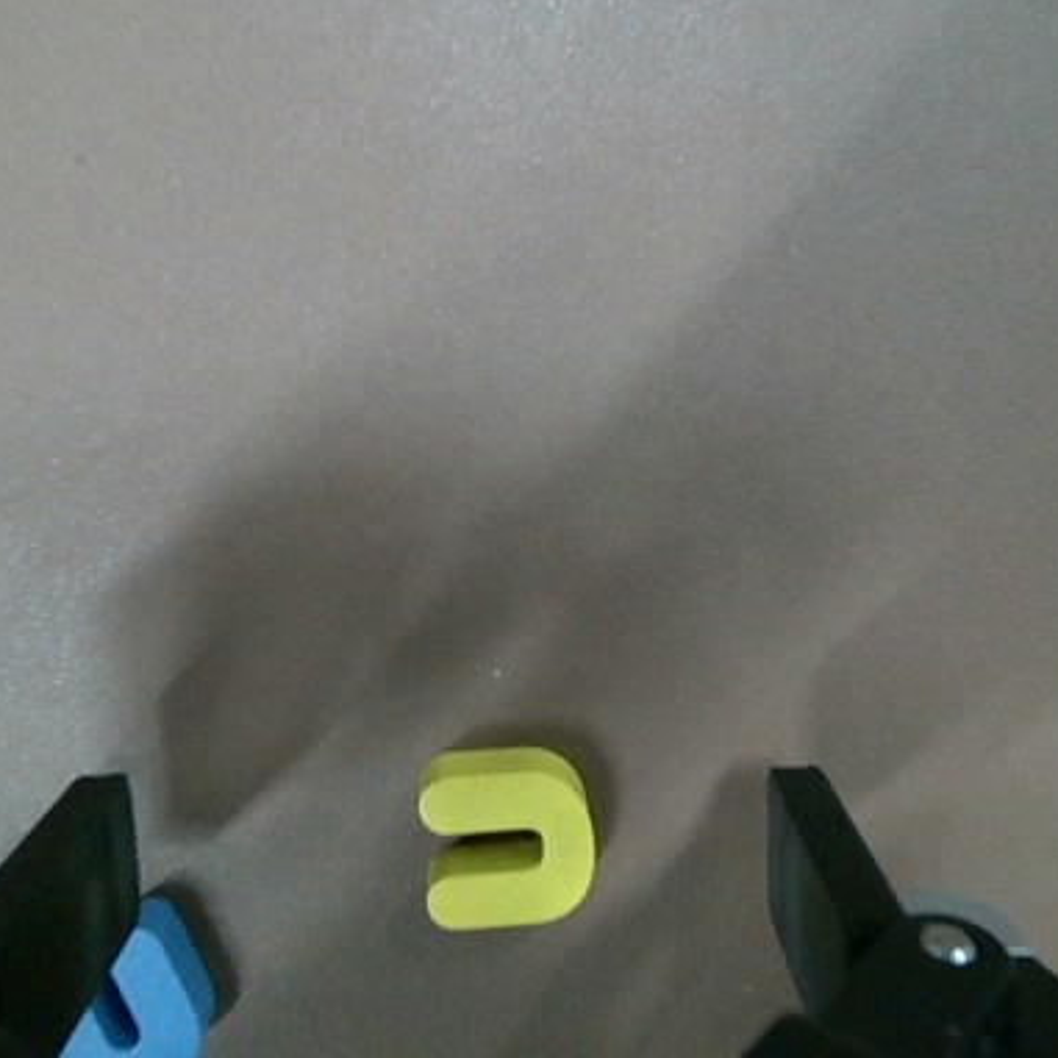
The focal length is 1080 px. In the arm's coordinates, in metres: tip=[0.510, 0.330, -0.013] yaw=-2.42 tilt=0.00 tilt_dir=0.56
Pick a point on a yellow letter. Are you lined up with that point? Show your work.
Yellow letter: pixel (512, 834)
Spot straight below the gripper: (454, 787)
Error right in the image ≈ 0.009 m
Error up in the image ≈ -0.004 m
Image right, in the arm's axes = (cos(yaw), sin(yaw)) = (cos(-2.42), sin(-2.42)) = (-0.751, -0.661)
Image up, in the arm's axes = (-sin(yaw), cos(yaw)) = (0.661, -0.751)
Move = error right · image right + error up · image up = 0.009 · (-0.751, -0.661) + (-0.004) · (0.661, -0.751) = (-0.009, -0.003) m
New position = tip + move = (0.510, 0.330) + (-0.009, -0.003) = (0.501, 0.327) m
Distance to move = √((-0.009)² + (-0.003)²) = 0.009 m
Lined up (within 0.02 m)? 0.009 < 0.02, so yes
